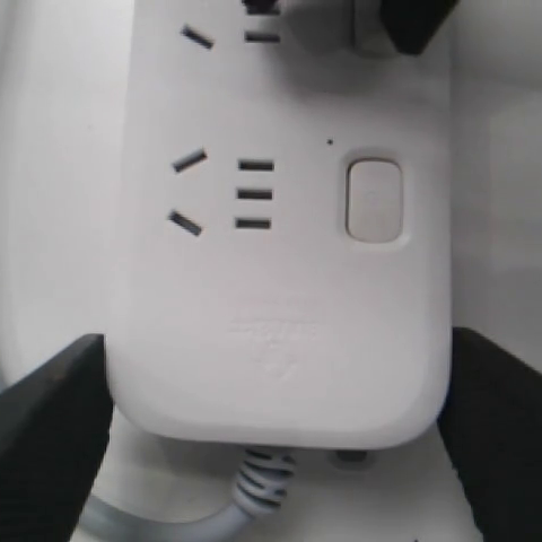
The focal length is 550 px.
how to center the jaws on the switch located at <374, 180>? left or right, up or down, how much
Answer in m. right: 0.020m, up: 0.045m
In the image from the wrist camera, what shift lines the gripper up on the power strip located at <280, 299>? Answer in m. right: 0.000m, up: 0.023m
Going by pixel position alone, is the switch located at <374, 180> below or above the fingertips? above
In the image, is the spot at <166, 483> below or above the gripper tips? below
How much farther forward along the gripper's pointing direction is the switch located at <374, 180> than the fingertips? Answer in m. approx. 0.010m
